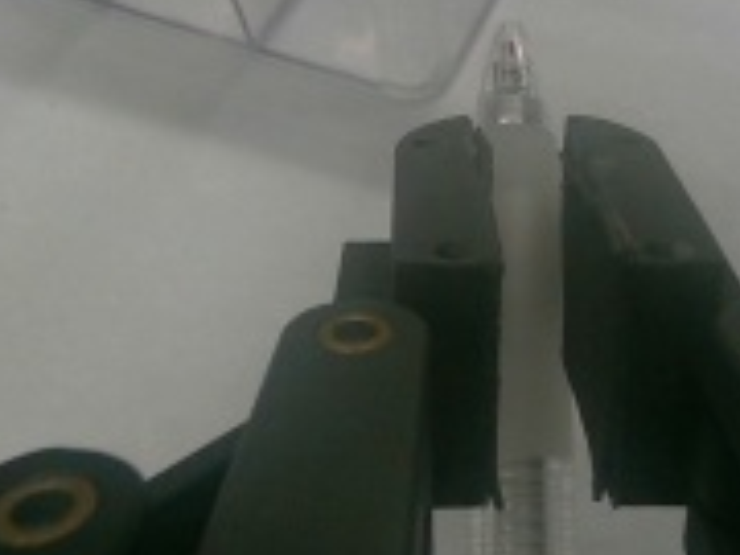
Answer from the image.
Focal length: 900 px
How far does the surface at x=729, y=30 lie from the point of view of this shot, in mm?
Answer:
The camera sees the surface at x=729, y=30 at a depth of 178 mm.
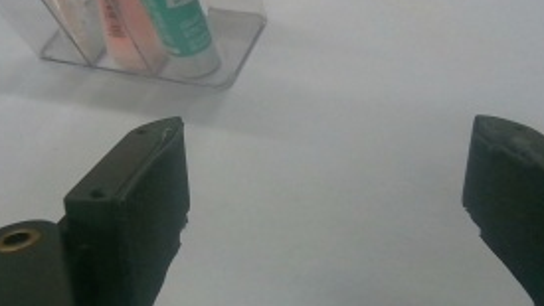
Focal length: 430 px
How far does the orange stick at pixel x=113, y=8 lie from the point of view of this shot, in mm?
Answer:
The camera sees the orange stick at pixel x=113, y=8 at a depth of 191 mm.
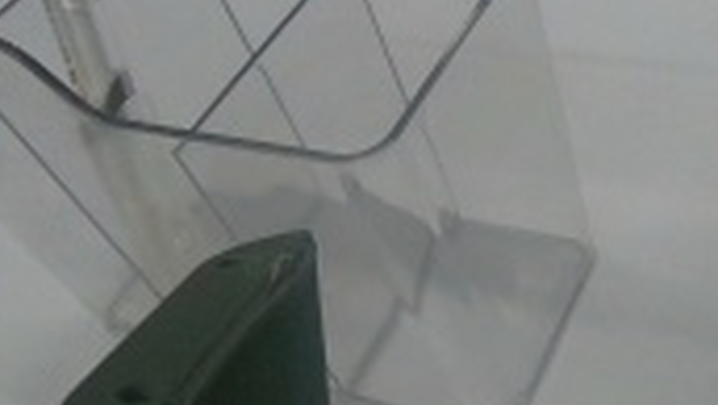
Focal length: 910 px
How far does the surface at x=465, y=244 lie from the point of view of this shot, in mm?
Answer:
The camera sees the surface at x=465, y=244 at a depth of 163 mm.
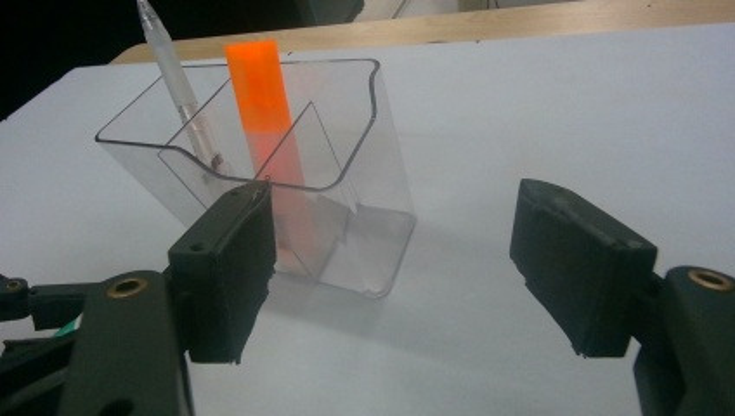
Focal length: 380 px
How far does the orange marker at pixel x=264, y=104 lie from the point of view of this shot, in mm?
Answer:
The camera sees the orange marker at pixel x=264, y=104 at a depth of 171 mm.
